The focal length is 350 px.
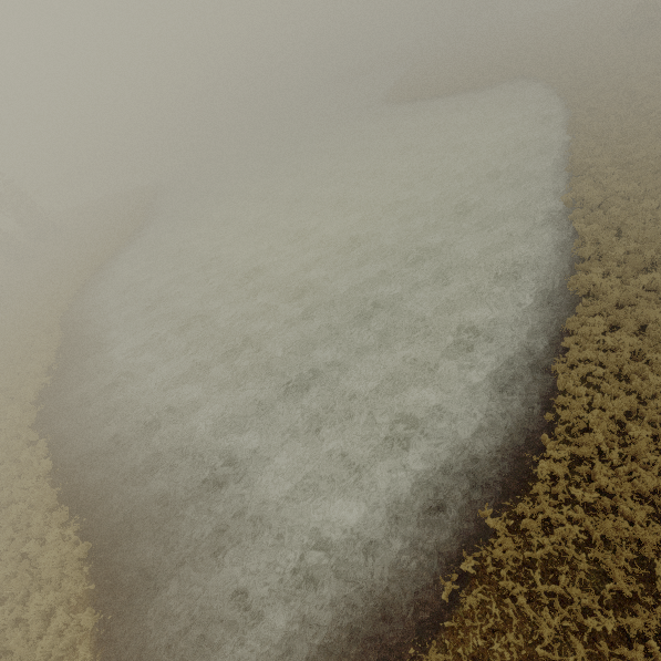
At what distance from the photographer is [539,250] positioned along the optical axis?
1767 cm

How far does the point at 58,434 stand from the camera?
58.4 ft

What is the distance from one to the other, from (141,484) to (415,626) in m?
11.3

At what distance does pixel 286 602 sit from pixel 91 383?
16.8 metres

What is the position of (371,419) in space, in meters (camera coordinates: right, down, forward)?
(1.58, 3.42, 13.56)

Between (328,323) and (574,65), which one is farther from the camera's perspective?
(574,65)

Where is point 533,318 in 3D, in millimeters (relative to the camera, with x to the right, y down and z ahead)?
(8428, -499, 14648)

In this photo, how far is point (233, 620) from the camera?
9931 mm

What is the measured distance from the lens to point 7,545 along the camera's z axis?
13.8 meters

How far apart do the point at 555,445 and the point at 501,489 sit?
7.12 ft

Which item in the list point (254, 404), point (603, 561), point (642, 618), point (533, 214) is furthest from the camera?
point (533, 214)

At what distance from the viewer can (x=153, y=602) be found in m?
10.8

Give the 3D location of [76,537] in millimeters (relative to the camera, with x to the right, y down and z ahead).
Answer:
(-9348, 7644, 12998)

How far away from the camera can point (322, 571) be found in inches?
402

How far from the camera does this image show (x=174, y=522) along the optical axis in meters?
12.6

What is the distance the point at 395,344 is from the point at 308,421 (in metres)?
5.21

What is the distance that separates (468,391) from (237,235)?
24216mm

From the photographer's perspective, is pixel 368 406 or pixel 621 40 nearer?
pixel 368 406

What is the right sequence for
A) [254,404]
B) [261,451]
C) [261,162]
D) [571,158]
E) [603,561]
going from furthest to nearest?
[261,162] > [571,158] > [254,404] > [261,451] > [603,561]

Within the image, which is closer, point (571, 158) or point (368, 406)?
point (368, 406)
